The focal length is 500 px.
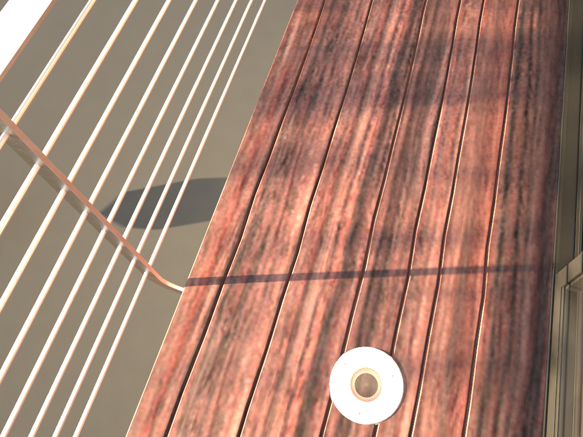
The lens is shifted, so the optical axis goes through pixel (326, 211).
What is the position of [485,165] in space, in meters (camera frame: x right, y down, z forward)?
(0.46, -0.13, 1.45)

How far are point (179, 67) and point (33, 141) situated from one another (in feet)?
12.4

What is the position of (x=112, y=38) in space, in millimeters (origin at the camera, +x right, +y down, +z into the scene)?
(-380, -307, 893)

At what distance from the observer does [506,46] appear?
1.65m

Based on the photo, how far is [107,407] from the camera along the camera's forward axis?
9.35 meters

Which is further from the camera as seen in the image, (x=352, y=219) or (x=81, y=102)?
(x=81, y=102)

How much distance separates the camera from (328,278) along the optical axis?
1.31 meters

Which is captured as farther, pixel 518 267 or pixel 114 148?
pixel 114 148

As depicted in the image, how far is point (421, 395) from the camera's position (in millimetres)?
1175

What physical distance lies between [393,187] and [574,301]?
54 centimetres

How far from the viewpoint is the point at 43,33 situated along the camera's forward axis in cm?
1294

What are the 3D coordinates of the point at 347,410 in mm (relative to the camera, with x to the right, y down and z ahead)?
(46, 461, 1161)

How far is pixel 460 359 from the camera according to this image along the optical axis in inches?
47.6

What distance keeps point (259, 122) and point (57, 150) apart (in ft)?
38.5

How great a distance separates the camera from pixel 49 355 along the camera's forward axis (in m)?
9.76

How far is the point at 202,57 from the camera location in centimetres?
1248

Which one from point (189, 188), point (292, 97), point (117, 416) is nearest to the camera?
point (292, 97)

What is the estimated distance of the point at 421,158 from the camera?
1.47 m

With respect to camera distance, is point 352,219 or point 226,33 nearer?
point 352,219

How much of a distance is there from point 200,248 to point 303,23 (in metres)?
0.86

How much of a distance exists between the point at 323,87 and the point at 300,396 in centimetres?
92

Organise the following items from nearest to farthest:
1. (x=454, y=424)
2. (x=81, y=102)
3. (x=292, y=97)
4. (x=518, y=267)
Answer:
(x=454, y=424)
(x=518, y=267)
(x=292, y=97)
(x=81, y=102)

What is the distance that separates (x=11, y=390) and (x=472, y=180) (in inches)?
429
